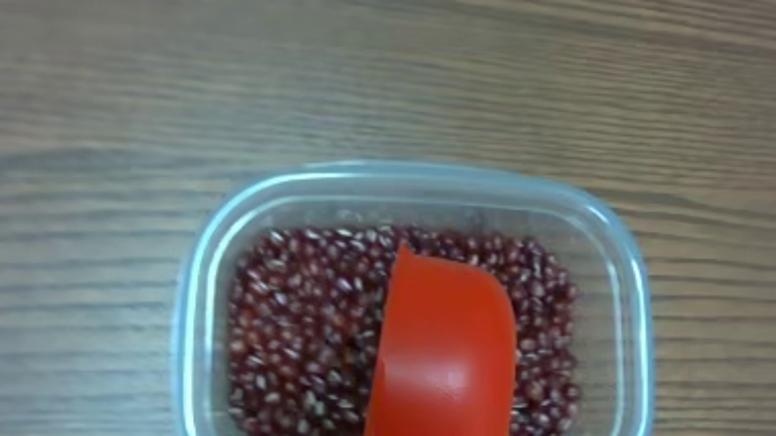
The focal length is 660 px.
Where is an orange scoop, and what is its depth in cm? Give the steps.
Position in the image: (442, 382)
Endpoints: (376, 373), (510, 396)
Size in pixels = √((510 − 376)² + (396 − 373)²) = 136 px
Actual size ≈ 2.9 cm
Depth = focal length × actual size / size in pixels = 660 × 2.9 / 136 = 14.1 cm
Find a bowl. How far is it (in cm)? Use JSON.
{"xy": [347, 192], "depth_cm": 22.4}
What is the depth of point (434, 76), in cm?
30.6
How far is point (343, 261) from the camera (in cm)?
24.2
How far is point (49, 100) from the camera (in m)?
0.276
